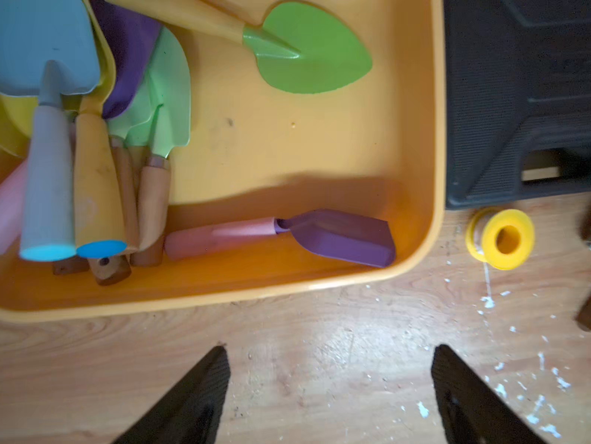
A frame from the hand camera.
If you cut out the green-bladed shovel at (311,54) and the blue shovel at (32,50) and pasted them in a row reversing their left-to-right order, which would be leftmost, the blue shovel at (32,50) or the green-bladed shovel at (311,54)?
the green-bladed shovel
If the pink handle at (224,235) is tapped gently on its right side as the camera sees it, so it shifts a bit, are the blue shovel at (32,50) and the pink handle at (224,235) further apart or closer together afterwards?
closer together
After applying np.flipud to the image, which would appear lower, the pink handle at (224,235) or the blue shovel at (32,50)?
the blue shovel
